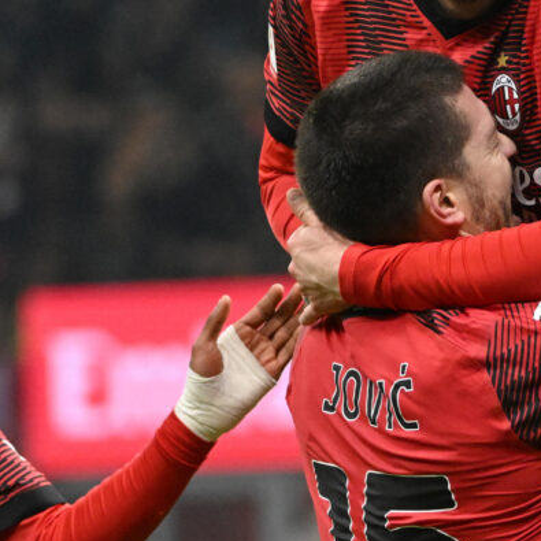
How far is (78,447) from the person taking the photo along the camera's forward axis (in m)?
18.3

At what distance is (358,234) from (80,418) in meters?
13.0

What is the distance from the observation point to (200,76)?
79.2ft

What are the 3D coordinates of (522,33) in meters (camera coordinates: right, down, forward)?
(0.39, -0.37, 5.48)

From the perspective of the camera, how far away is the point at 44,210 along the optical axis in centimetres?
2277

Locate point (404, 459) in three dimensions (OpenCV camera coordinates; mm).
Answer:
(196, 276, 5162)

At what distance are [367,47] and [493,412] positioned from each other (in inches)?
37.7

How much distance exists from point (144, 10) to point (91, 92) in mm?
1175

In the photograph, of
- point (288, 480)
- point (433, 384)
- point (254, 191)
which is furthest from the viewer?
point (254, 191)

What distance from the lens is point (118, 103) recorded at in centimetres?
2427

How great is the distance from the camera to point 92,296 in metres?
18.6

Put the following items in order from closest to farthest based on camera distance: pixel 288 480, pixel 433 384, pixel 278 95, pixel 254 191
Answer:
pixel 433 384
pixel 278 95
pixel 288 480
pixel 254 191

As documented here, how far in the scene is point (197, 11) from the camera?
82.9 ft

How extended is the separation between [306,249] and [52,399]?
512 inches

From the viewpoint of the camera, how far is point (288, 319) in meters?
6.09

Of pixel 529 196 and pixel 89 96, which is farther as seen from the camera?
pixel 89 96

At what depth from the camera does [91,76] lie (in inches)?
971

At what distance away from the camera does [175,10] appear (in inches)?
994

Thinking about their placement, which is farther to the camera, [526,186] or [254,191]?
[254,191]

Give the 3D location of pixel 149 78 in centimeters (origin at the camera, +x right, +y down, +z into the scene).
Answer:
(-83, -133, 2450)

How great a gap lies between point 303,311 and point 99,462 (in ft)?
41.1

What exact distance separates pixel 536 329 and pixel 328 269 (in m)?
0.40

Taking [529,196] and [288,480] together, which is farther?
[288,480]
